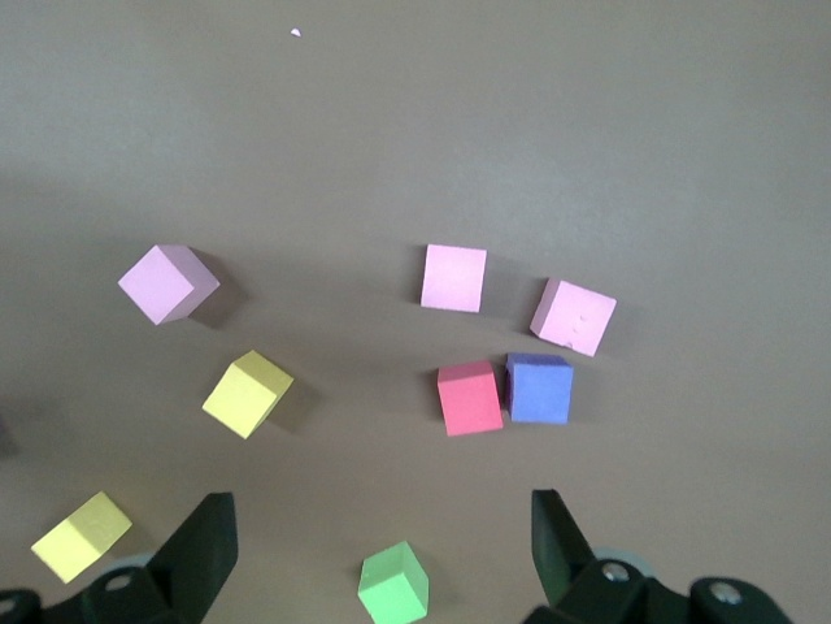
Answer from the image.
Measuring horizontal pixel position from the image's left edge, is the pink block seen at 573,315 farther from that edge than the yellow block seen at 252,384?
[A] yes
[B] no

A

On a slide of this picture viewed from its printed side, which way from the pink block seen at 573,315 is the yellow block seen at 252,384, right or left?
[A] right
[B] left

B

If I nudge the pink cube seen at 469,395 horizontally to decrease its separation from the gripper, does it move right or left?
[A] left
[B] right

A

